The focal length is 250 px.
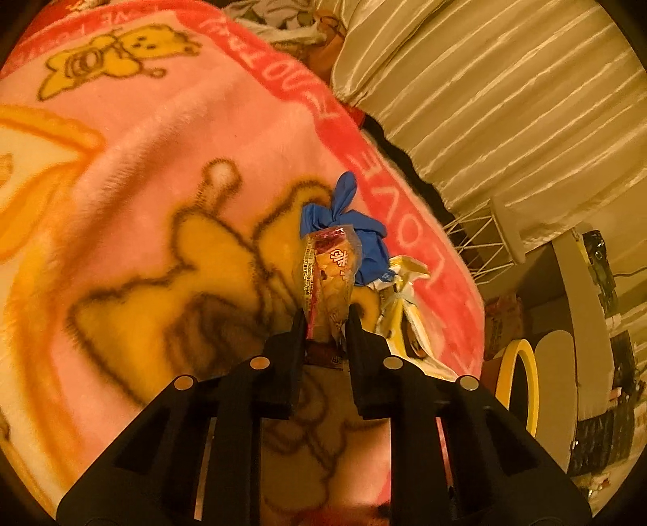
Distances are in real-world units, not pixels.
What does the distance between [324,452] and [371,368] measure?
3.45 inches

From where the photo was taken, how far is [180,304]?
10.7cm

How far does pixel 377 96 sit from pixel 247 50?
1.137 meters

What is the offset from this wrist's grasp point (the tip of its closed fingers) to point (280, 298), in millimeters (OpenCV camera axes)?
(-24, -11, 11)

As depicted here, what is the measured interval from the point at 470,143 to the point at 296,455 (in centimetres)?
134.0

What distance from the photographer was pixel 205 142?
0.474 feet

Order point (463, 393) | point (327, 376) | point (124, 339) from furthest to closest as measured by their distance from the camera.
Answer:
point (327, 376)
point (124, 339)
point (463, 393)

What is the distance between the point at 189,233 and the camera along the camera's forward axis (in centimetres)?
12.3

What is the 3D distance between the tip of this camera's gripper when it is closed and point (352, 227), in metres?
0.054

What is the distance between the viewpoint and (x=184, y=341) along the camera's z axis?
100mm

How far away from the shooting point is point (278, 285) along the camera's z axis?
145 mm

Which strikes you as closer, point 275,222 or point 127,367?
point 127,367

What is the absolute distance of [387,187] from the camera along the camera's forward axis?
238mm

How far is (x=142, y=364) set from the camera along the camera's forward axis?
82 mm

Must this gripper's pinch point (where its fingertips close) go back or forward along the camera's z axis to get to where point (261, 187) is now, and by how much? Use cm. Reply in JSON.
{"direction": "forward", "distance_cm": 2.6}

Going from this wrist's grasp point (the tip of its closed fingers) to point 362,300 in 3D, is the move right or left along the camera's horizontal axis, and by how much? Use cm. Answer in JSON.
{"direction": "right", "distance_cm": 2.9}

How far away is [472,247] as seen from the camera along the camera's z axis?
122.6 cm

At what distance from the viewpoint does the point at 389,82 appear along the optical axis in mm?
1022

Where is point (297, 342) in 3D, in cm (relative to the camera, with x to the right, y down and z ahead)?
(-1.0, 3.3, 9.4)

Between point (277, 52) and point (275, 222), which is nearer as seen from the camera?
point (275, 222)

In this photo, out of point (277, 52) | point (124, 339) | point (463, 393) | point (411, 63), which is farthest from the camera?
point (411, 63)

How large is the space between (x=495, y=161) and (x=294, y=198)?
1.261 meters

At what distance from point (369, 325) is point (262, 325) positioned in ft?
0.264

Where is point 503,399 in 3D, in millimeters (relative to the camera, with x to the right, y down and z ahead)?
(217, 171, 204)

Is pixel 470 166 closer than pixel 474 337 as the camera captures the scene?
No

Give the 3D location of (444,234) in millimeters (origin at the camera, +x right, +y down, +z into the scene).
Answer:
(157, -30, 295)

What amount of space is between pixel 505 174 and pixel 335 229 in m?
1.301
